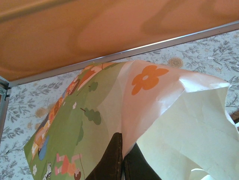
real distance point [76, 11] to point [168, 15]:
10 inches
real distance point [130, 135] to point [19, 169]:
15 inches
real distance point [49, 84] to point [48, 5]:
8 inches
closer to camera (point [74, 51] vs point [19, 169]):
Point [19, 169]
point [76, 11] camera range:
13 inches
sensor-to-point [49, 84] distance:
17 inches
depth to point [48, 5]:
13 inches
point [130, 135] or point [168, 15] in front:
Point [130, 135]
